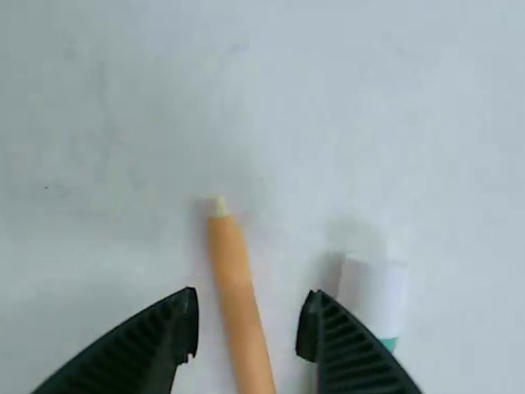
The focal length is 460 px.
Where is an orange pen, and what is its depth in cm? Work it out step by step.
Position in the image: (236, 278)
Edges: (227, 344), (264, 334)
Size in the image = √((264 − 227)² + (344 − 334)²) = 38 px
True size ≈ 1.3 cm
Depth = focal length × true size / size in the image = 460 × 1.3 / 38 = 15.7 cm
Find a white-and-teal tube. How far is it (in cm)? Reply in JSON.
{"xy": [374, 290], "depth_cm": 15.8}
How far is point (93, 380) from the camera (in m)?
0.097
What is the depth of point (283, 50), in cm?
14.8
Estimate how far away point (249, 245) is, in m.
0.158
